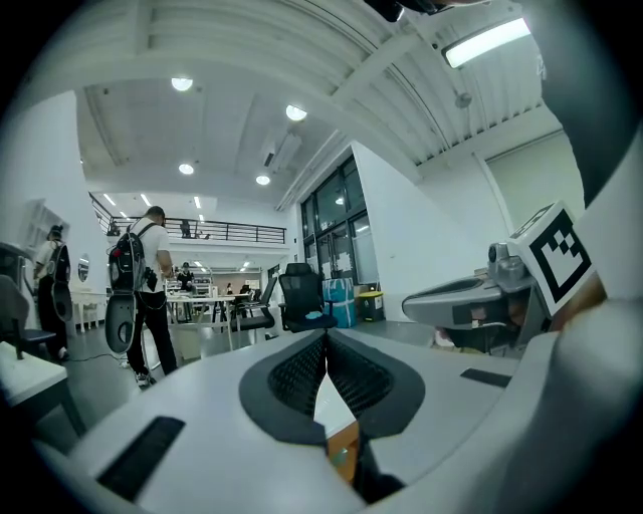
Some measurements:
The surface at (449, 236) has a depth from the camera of 6.2 ft.
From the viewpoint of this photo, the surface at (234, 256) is 18.2 ft away.
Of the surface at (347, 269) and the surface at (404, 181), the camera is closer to the surface at (404, 181).
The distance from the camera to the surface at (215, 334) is 7.4 ft.
